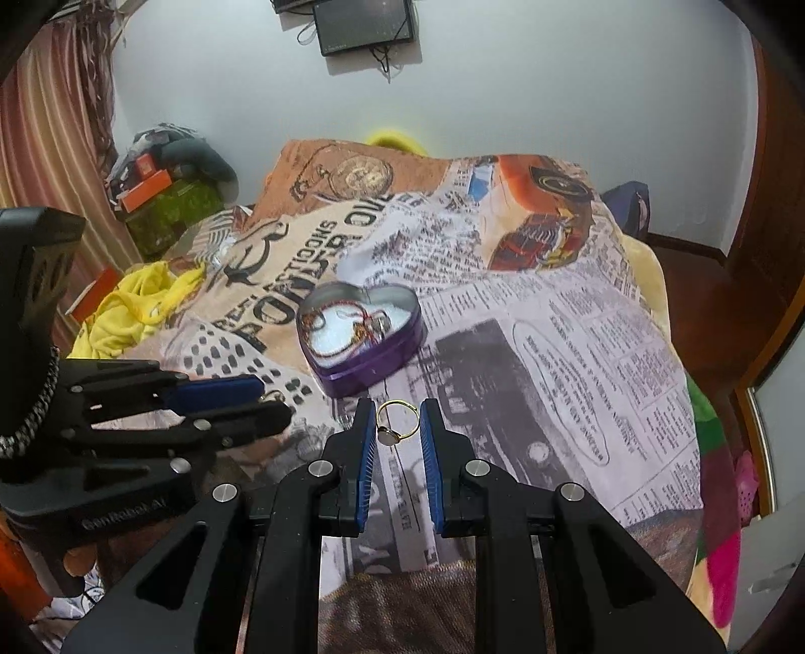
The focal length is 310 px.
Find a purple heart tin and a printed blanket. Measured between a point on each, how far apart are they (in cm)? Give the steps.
Purple heart tin: at (370, 370), depth ≈ 21.7 cm
Printed blanket: at (554, 327), depth ≈ 22.9 cm
Difference in the image plane ≈ 15.0 cm
Depth difference = 22.9 − 21.7 = 1.2 cm
Total distance = √(difference in the image plane² + depth difference²) = √(15.0² + 1.2²) = 15.0 cm
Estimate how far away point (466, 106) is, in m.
1.042
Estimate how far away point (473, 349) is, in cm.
23.0
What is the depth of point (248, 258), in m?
0.338
